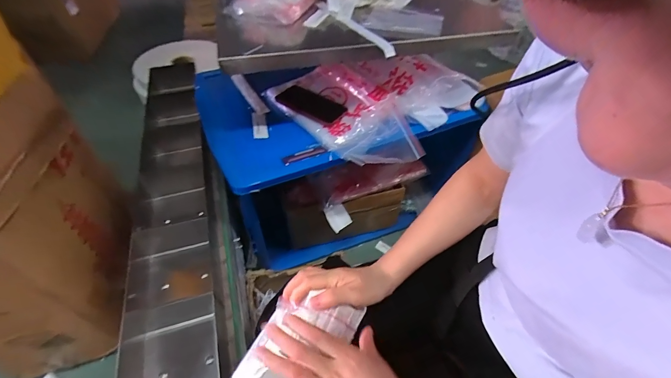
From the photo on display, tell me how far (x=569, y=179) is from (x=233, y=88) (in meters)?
0.726

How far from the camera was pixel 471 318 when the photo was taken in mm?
406

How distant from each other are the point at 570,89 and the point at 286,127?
0.548m

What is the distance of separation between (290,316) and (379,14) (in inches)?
24.20

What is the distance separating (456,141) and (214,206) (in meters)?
0.648

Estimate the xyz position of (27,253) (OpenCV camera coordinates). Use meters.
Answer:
(-0.531, 0.112, 0.543)

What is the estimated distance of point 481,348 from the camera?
1.279 ft

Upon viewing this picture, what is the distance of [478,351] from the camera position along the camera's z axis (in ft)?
1.278

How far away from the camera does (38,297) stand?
1.840 ft

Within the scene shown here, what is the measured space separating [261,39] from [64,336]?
76.8cm

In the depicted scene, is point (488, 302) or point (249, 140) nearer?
point (488, 302)

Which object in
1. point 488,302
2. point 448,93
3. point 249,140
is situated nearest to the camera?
point 488,302

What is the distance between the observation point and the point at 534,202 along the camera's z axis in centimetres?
26.5

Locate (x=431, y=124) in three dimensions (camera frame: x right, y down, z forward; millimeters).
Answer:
(214, -144, 703)

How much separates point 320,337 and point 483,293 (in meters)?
0.219

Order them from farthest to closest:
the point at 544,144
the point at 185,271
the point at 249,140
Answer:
the point at 249,140, the point at 185,271, the point at 544,144

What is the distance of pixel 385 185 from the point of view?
2.884 feet

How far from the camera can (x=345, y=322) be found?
0.397m

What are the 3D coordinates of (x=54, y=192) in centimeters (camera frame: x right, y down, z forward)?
(-53.3, 0.7, 59.8)

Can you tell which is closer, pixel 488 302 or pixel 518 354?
pixel 518 354

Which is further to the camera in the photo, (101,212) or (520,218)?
(101,212)

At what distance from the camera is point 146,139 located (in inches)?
30.32

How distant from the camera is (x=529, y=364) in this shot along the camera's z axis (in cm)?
33.6
